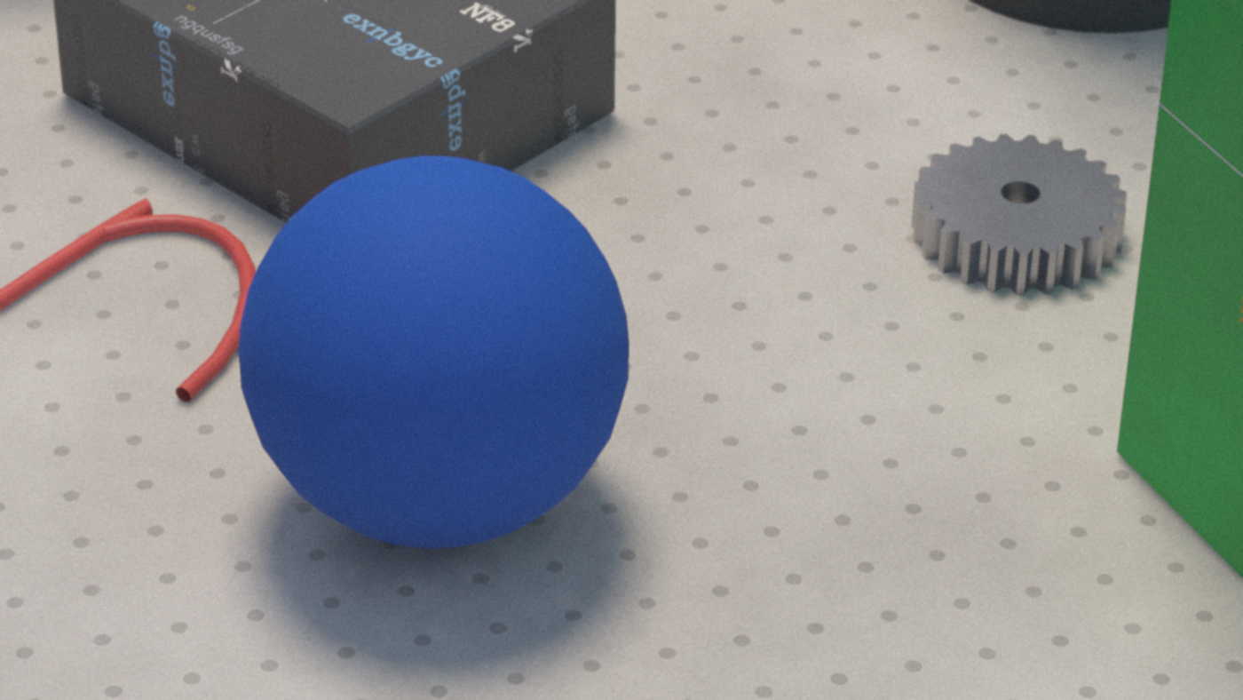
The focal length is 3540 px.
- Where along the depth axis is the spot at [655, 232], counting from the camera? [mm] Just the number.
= 691
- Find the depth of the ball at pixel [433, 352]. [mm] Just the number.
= 571
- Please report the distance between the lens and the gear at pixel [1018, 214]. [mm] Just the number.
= 680
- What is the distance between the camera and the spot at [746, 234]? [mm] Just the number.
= 691
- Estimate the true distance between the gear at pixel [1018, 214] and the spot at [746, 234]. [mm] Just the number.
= 53
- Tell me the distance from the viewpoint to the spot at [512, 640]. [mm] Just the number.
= 596
